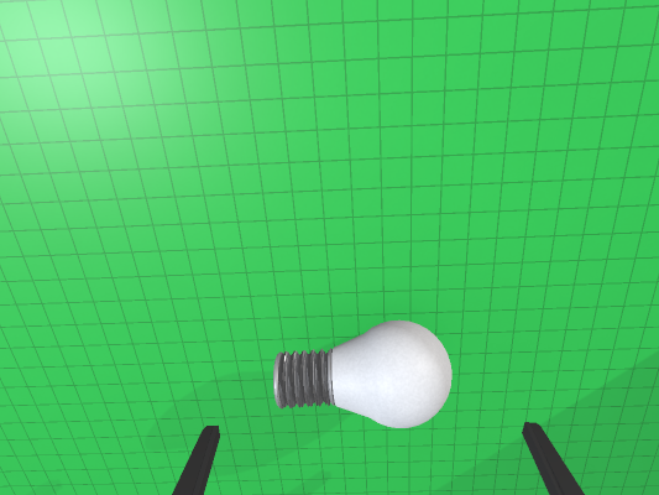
The spot at (52, 207) appears at a camera distance of 5.2 inches.
In the real scene, the spot at (100, 464) and the bulb at pixel (371, 375) are separated by 5.0 inches, point to point.
The camera depth at the bulb at pixel (371, 375) is 4.7 inches.
